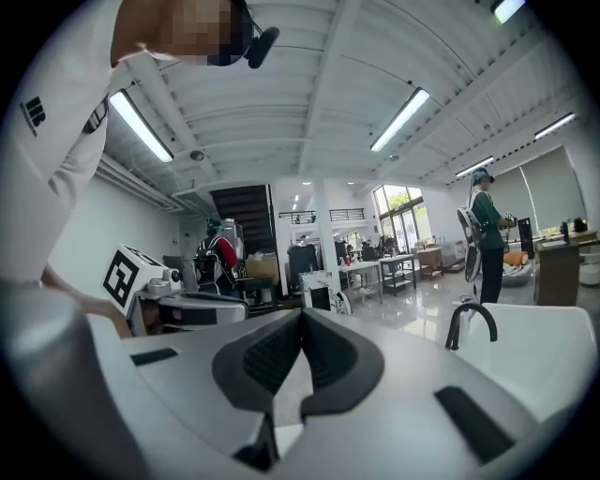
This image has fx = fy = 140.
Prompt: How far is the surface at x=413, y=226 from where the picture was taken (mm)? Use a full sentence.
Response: From the lens, the surface at x=413, y=226 is about 4550 mm away.

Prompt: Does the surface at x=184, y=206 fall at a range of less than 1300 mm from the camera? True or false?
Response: false

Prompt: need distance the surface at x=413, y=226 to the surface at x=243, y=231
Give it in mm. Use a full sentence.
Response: The surface at x=413, y=226 and the surface at x=243, y=231 are 5970 mm apart.

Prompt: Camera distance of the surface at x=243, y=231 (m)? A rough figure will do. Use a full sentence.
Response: The camera is separated from the surface at x=243, y=231 by 3.85 m.

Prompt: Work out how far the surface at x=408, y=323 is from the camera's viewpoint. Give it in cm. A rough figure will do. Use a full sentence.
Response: From where the picture was taken, the surface at x=408, y=323 is about 148 cm away.

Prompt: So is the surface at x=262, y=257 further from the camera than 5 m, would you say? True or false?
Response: false

